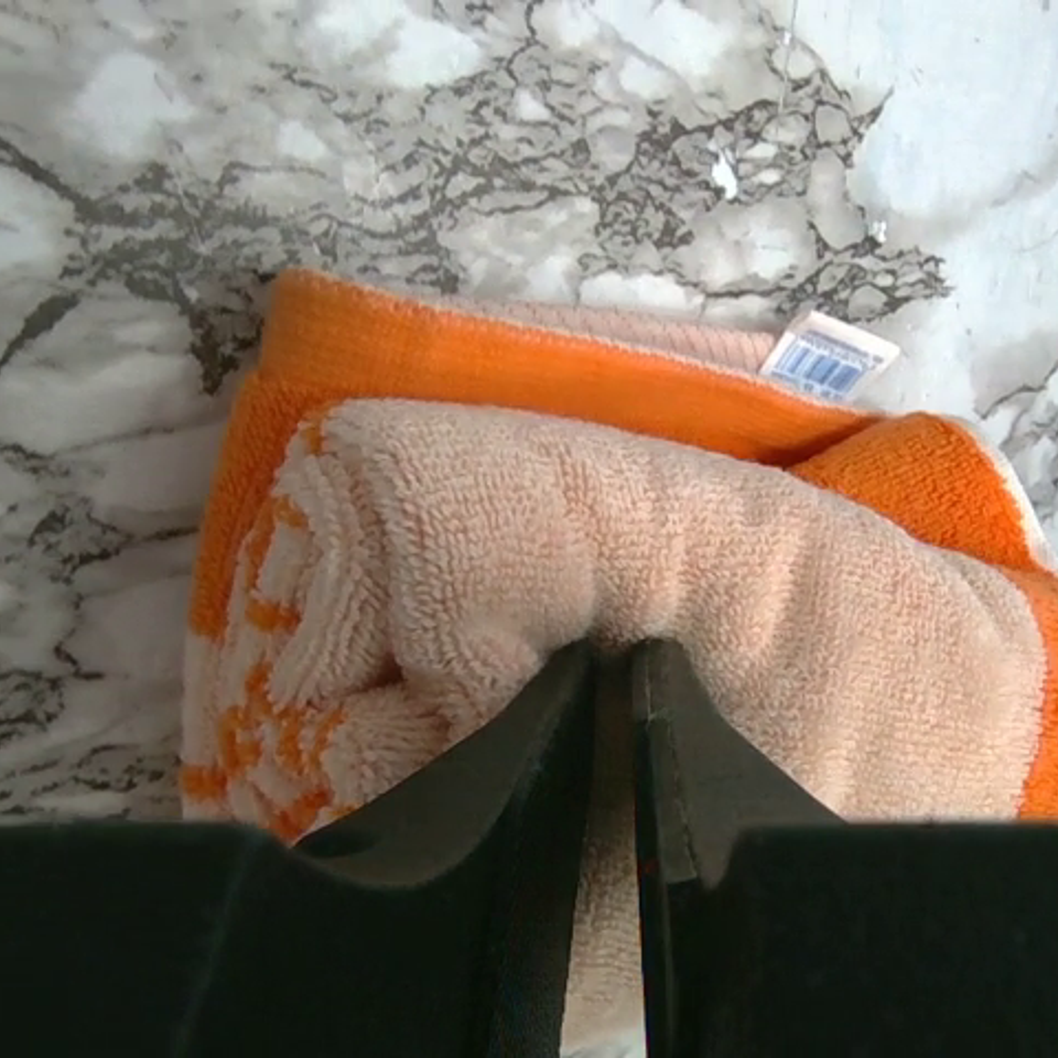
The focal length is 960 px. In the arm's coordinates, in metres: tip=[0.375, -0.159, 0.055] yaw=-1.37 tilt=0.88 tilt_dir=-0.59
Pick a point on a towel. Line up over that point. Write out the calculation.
Towel: pixel (523, 479)
Going straight down, the gripper lands at: (464, 585)
Error right in the image ≈ -0.016 m, after correcting for the viewing angle (in raw pixels, the point is right of the landing spot)
Error up in the image ≈ 0.032 m
Image right, in the arm's axes = (cos(yaw), sin(yaw)) = (cos(-1.37), sin(-1.37)) = (0.199, -0.980)
Image up, in the arm's axes = (-sin(yaw), cos(yaw)) = (0.980, 0.199)
Move = error right · image right + error up · image up = -0.016 · (0.199, -0.980) + 0.032 · (0.980, 0.199) = (0.028, 0.022) m
Goal = tip + move = (0.375, -0.159) + (0.028, 0.022) = (0.403, -0.137) m
Length of the move = √(0.028² + 0.022²) = 0.036 m
Lined up before the move (within 0.02 m)? 0.036 ≥ 0.02, so no
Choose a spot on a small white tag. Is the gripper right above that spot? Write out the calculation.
Small white tag: pixel (827, 353)
Going straight down, the gripper lands at: (464, 585)
Error right in the image ≈ 0.102 m
Error up in the image ≈ 0.036 m
Image right, in the arm's axes = (cos(yaw), sin(yaw)) = (cos(-1.37), sin(-1.37)) = (0.199, -0.980)
Image up, in the arm's axes = (-sin(yaw), cos(yaw)) = (0.980, 0.199)
Move = error right · image right + error up · image up = 0.102 · (0.199, -0.980) + 0.036 · (0.980, 0.199) = (0.056, -0.093) m
Goal = tip + move = (0.375, -0.159) + (0.056, -0.093) = (0.431, -0.252) m
Length of the move = √(0.056² + (-0.093)²) = 0.109 m
Lined up (within 0.02 m)? 0.109 ≥ 0.02, so no
